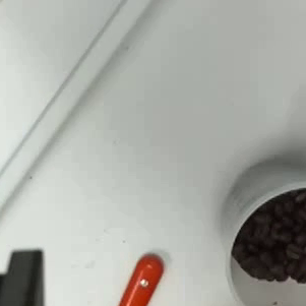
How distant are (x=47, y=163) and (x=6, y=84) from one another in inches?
2.13

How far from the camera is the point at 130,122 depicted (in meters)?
0.453

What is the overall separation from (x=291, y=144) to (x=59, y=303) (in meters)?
0.178

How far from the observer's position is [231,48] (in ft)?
1.464

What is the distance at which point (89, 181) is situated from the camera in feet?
1.508

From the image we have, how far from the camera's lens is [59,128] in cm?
44.8

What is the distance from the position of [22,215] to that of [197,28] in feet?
0.511

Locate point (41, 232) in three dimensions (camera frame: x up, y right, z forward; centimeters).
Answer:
(-5.0, -7.1, 46.5)

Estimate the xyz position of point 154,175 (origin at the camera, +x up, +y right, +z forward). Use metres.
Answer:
(-0.014, 0.001, 0.461)

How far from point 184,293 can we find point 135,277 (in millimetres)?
37

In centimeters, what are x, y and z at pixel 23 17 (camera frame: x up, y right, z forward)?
(8.0, -7.7, 44.3)

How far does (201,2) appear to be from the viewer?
1.442 feet

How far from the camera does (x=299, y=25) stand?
1.460ft

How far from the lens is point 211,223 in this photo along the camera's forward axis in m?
0.470

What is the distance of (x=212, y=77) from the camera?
17.70 inches

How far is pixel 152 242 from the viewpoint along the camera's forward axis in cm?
47.0

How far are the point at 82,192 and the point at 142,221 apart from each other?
1.64 inches

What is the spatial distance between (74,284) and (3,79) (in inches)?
5.41
